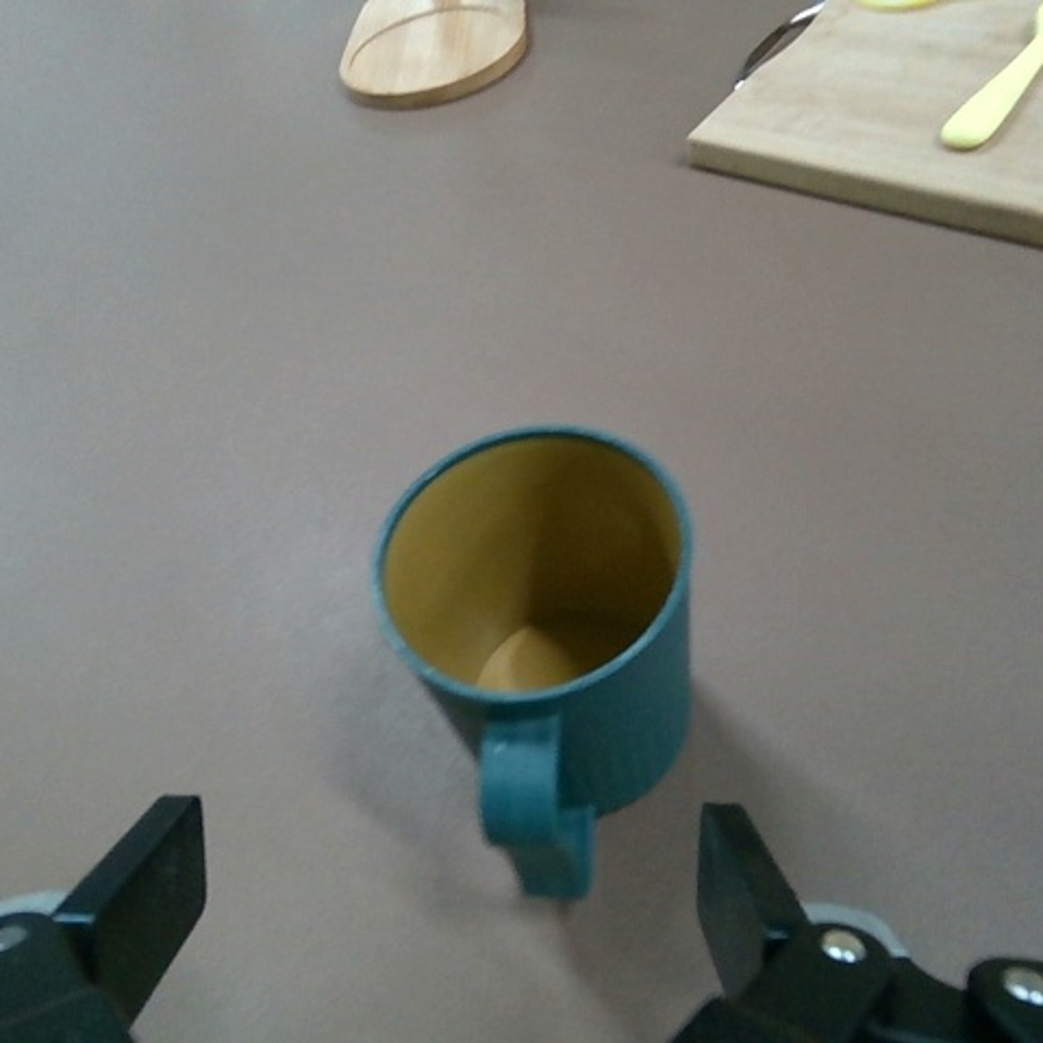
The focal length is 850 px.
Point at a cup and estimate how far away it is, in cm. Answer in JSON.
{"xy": [535, 559], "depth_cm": 27.9}
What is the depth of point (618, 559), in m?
0.272
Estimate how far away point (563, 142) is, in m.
0.506
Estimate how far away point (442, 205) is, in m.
0.491
